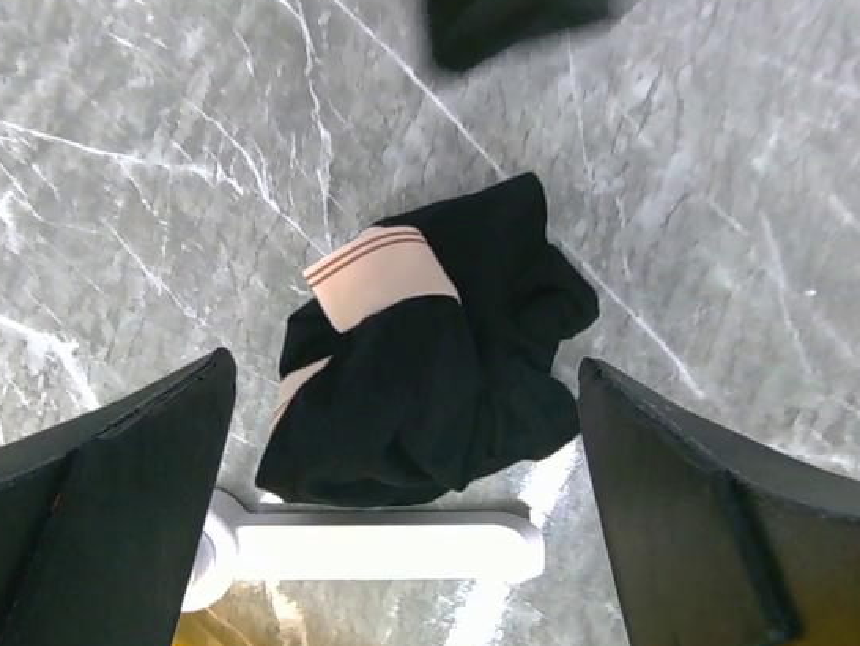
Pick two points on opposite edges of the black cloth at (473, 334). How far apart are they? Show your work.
Real span ≈ 15.8 cm
Endpoints: (291, 404), (591, 290)
Span in pixels = sqrt((591 - 291)^2 + (404 - 290)^2) = 321 px
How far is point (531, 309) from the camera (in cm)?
30.3
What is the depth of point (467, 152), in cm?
34.5
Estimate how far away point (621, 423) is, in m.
0.115
